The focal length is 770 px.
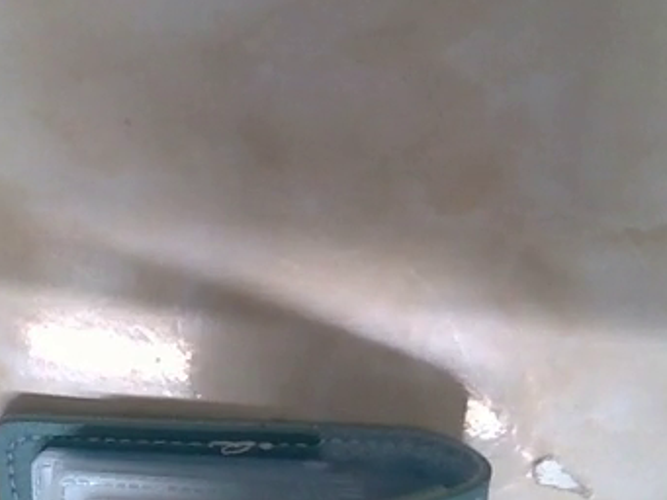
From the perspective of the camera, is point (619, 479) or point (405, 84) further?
point (619, 479)

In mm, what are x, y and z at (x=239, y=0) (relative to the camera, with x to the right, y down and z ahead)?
(-14, -35, 111)

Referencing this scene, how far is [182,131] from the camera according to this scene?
0.117 m

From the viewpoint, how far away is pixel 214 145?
118mm

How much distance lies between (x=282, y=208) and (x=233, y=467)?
4.4 cm

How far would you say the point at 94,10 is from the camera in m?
0.111

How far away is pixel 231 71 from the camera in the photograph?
4.49 inches

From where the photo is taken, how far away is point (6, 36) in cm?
11.2

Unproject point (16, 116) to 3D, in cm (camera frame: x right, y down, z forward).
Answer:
(-4.9, -2.1, 11.6)

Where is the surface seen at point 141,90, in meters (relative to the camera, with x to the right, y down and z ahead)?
(-0.029, -0.024, 0.115)

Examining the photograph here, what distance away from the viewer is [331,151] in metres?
0.118

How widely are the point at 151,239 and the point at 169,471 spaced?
0.038 m

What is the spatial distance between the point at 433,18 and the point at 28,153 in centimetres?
6.4

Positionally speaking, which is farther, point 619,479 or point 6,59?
point 619,479

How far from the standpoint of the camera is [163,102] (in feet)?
0.379

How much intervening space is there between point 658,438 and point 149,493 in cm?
8.7

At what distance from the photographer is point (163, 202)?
120 mm

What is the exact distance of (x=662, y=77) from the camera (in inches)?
4.53

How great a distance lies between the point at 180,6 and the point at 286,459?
0.240ft
